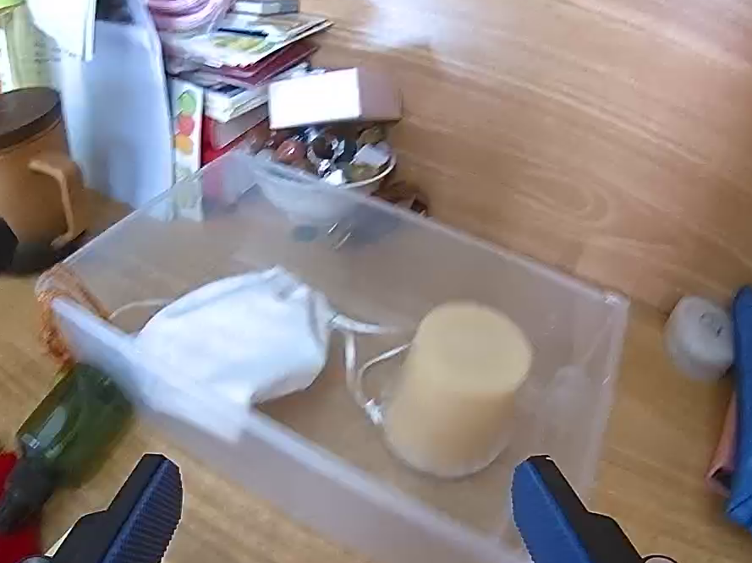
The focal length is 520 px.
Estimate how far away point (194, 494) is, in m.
0.24
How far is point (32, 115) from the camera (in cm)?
26.7
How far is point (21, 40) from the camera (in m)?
0.31
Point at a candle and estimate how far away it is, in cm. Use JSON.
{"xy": [452, 404], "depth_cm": 21.7}
